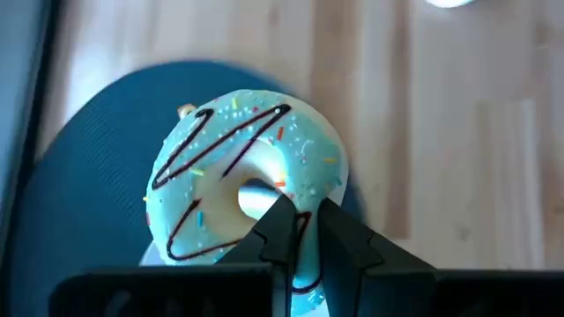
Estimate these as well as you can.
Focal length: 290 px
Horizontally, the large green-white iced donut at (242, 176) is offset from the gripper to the left.
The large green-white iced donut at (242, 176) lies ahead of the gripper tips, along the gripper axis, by 0.006 m.
